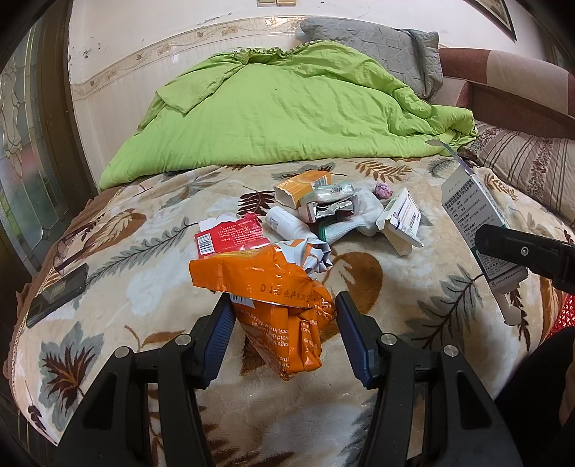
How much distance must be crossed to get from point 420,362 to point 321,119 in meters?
0.642

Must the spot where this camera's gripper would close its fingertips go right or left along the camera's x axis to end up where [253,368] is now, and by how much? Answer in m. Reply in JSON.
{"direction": "left", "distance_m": 0.024}

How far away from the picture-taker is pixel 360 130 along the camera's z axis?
56.6 centimetres

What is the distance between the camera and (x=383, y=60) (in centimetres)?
62.8

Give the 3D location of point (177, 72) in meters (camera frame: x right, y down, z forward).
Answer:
(-0.471, -0.721, 0.666)

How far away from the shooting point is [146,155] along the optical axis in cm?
48.6

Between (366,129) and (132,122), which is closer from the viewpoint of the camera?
(366,129)

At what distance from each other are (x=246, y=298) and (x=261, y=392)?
88mm

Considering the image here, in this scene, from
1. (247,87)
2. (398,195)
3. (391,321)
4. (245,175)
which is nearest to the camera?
(391,321)

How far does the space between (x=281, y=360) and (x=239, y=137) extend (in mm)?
549

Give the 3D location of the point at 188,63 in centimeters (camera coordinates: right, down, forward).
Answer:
(-41.9, -75.6, 65.1)

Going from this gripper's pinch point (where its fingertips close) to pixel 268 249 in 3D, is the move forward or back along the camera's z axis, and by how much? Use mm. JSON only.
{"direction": "back", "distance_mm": 29}

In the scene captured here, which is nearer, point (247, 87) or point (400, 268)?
point (400, 268)

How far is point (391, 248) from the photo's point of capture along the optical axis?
242 millimetres

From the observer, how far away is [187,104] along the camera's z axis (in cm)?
50.9

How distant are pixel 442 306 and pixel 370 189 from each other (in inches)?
10.19

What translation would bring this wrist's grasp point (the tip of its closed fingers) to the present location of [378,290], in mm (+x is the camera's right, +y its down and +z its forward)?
(88, 14, 63)

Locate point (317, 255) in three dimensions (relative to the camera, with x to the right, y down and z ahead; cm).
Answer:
(1.6, 0.8, 11.4)

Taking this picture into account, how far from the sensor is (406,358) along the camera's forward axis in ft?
0.201

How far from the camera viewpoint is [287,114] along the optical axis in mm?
561

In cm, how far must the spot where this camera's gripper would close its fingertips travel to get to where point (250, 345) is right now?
6.3

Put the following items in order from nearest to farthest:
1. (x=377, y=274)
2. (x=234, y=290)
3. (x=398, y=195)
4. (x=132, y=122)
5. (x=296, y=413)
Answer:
(x=234, y=290)
(x=296, y=413)
(x=377, y=274)
(x=398, y=195)
(x=132, y=122)

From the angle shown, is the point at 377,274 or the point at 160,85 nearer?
the point at 377,274

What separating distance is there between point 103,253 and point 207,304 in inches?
9.99

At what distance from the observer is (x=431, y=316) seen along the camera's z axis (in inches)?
6.24

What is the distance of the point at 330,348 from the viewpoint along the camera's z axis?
152 millimetres

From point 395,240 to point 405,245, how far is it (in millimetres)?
14
